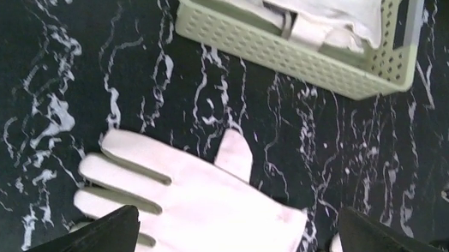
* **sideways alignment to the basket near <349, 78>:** right by 132 mm
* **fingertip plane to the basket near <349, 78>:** 267 mm
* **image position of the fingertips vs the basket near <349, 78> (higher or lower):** lower
